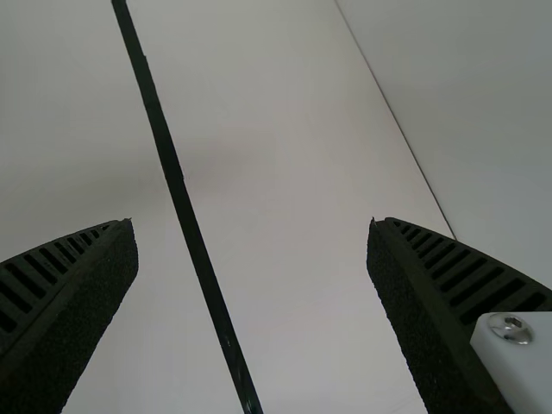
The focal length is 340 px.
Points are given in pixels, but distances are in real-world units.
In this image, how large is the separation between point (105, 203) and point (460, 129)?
405 mm

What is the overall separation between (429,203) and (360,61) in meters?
0.229

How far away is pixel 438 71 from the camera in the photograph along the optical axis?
0.390 m

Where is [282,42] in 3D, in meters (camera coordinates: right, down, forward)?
(0.008, -0.234, 0.481)

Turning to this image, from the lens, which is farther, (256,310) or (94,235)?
(256,310)

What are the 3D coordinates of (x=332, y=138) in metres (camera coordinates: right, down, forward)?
(0.074, -0.090, 0.447)

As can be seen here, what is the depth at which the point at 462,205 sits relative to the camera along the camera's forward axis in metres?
0.413

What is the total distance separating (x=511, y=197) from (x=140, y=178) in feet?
1.314

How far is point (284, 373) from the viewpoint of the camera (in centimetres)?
34.8

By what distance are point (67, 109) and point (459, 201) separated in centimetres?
48.1

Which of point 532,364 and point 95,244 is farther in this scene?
point 95,244

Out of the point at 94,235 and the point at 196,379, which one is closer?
the point at 94,235

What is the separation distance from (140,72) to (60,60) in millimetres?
93

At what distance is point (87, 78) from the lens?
40.8 centimetres

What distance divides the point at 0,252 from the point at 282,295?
28.9cm

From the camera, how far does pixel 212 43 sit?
1.503ft

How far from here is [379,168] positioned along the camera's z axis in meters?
0.447

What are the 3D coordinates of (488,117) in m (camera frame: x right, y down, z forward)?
(0.220, -0.092, 0.348)

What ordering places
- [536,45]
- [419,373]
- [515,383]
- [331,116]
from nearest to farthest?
[515,383] < [419,373] < [536,45] < [331,116]

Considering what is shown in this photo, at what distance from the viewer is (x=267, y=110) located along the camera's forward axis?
17.37 inches

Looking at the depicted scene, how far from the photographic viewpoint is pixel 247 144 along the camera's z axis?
421 mm

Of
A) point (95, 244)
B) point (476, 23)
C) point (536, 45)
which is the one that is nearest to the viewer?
point (95, 244)

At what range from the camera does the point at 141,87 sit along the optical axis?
417 millimetres
